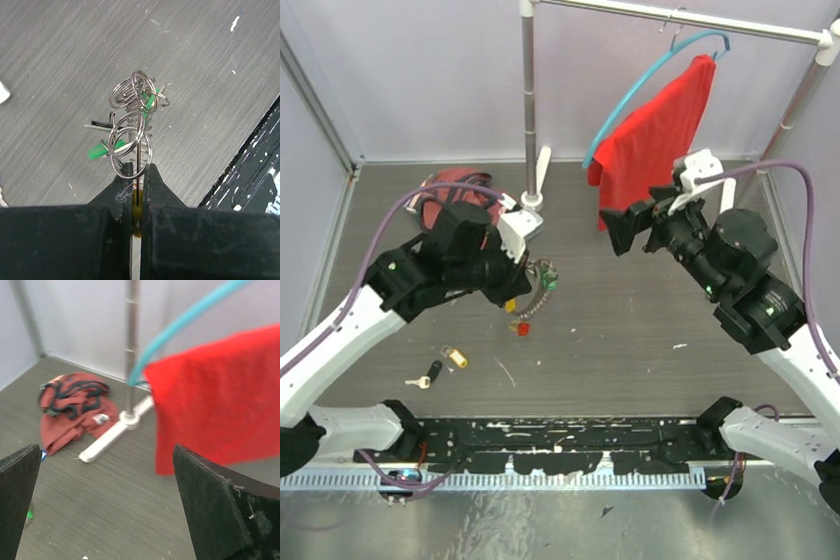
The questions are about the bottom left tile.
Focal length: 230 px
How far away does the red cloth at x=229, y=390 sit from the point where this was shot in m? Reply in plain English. Along the camera's viewing axis, the red cloth at x=229, y=390 is 0.287 metres out.
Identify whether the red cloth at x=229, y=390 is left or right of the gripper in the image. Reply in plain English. The red cloth at x=229, y=390 lies to the gripper's right.
